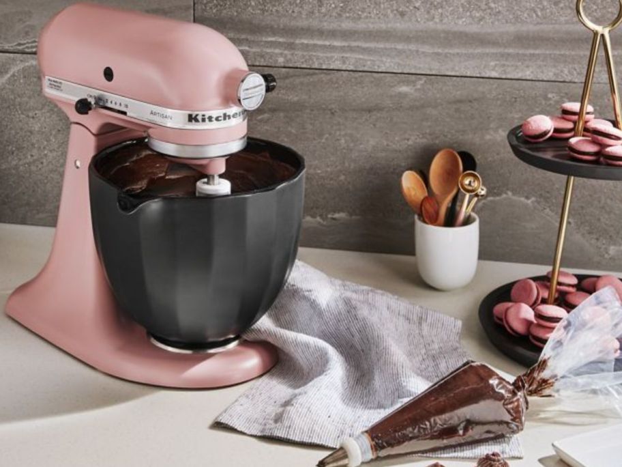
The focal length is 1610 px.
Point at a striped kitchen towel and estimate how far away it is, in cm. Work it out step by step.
Pixel: (346, 362)
Opposite edges: (218, 417), (466, 357)
Size in the image = sqrt((466 - 218)**2 + (417 - 357)**2) = 255 px
True size ~ 26.8 cm
Depth = focal length * true size / size in the image = 1610 * 26.8 / 255 = 169.2 cm
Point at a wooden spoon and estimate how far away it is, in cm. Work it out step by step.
Pixel: (445, 179)
Opposite edges: (440, 224), (448, 149)
Size in the image = sqrt((448 - 440)**2 + (224 - 149)**2) = 75 px
True size ~ 9.0 cm
Depth = focal length * true size / size in the image = 1610 * 9.0 / 75 = 193.2 cm
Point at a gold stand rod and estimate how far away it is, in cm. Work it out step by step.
Pixel: (561, 238)
Opposite edges: (550, 304), (571, 175)
Size in the image = sqrt((571 - 550)**2 + (304 - 175)**2) = 131 px
True size ~ 14.1 cm
Depth = focal length * true size / size in the image = 1610 * 14.1 / 131 = 173.3 cm
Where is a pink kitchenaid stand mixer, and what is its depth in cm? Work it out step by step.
Pixel: (178, 126)
Opposite edges: (121, 377), (145, 14)
Size in the image = sqrt((145 - 121)**2 + (377 - 14)**2) = 364 px
True size ~ 37.2 cm
Depth = focal length * true size / size in the image = 1610 * 37.2 / 364 = 164.5 cm
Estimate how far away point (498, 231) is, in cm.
196.9
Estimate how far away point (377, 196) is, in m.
1.970
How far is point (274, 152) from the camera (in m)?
1.724
